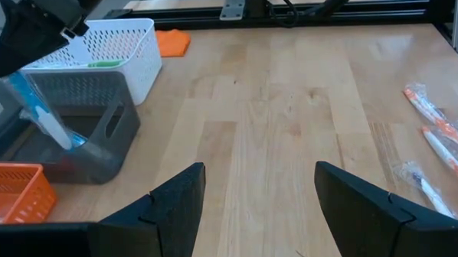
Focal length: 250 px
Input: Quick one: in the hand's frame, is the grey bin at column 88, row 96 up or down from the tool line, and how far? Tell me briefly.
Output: It's 1.3 inches down.
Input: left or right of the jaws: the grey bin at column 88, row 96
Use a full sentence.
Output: To center on the grey bin at column 88, row 96, the arm must translate left.
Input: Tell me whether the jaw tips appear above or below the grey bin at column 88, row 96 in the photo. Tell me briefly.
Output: In the photo, the jaw tips are below the grey bin at column 88, row 96.
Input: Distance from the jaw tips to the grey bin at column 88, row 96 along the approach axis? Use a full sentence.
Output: Along where the gripper points, the separation between its tips and the grey bin at column 88, row 96 is 11.2 inches.
